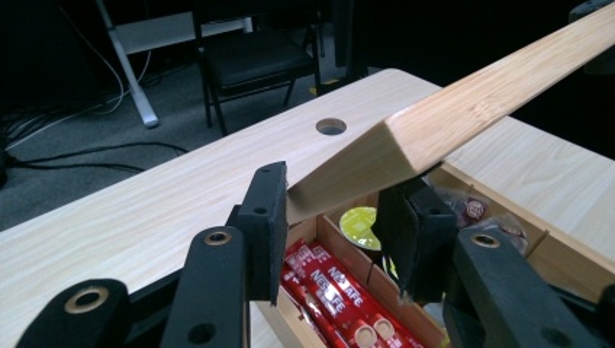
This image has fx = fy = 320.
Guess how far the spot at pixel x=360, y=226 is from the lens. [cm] Approximately 27.1 centimetres.
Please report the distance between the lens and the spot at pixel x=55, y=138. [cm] It's roughly 156.9 centimetres from the lens.
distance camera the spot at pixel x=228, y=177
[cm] I'd estimate 42.7 centimetres.
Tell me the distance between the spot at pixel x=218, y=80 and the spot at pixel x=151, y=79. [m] ~1.170 metres
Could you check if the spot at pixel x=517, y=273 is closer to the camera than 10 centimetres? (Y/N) Y.
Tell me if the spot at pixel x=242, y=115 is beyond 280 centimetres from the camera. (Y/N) N.
